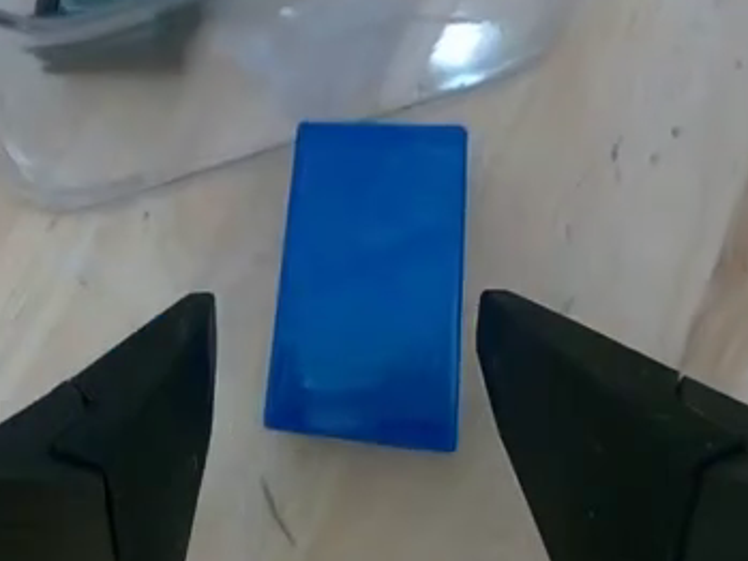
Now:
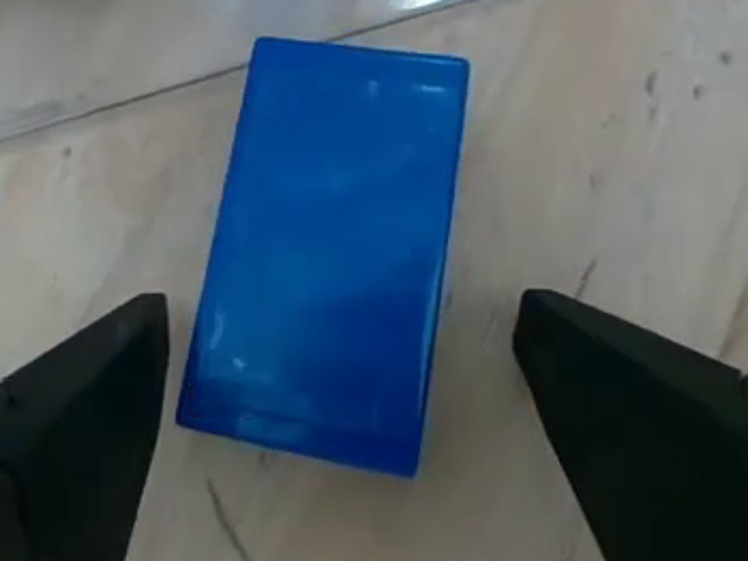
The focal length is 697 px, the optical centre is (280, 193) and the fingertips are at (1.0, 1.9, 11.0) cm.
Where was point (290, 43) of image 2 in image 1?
[327, 126]
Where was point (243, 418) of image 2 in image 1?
[310, 415]
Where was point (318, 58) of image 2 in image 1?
[350, 136]
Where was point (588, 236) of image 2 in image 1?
[566, 275]
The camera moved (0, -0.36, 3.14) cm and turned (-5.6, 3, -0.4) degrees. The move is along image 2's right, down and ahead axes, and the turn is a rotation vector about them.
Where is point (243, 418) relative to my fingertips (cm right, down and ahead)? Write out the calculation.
In image 1: (310, 415)
Lens distortion: small
With the camera's turn undone = (310, 415) rotated by (5.6, -3, 0.4) degrees = (272, 342)
Parallax in y = 342 - 418 = -76 px
Pixels from centre = 342 - 193 = 149 px
Depth = (focal length · move down - pixels from centre · move ahead) / parallax = (697 · (-0.36) - 149 · 3.14) / (-76) = (-250.92 - 467.86) / (-76) = -718.78 / (-76) = 9.5 cm
Right of the camera = (x - centre x) · depth / focal length = (243 - 280) · 9.5 / 697 = -0.5 cm
Down from the camera = (y - centre y) · depth / focal length = (418 - 193) · 9.5 / 697 = 3.1 cm
From the fingertips = (right, down, depth) - fingertips = (-0.5, 3.1, 9.5) - (1.0, 1.9, 11.0) = (-1.5, 1.2, -1.5) cm
Would the fingertips close on that exact spot? yes
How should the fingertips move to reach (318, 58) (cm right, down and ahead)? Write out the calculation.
In image 1: (350, 136)
Lens distortion: small, but the parallax is too slight for a reliable depth
Depth ≈ 11.2 cm
Right of the camera = (x - centre x) · depth / focal length = (318 - 280) · 11.2 / 697 = 0.6 cm
Down from the camera = (y - centre y) · depth / focal length = (58 - 193) · 11.2 / 697 = -2.2 cm
From the fingertips = (right, down, depth) - fingertips = (0.6, -2.2, 11.2) - (1.0, 1.9, 11.0) = (-0.4, -4.1, 0.2) cm
Would the fingertips close on that exact spot? no
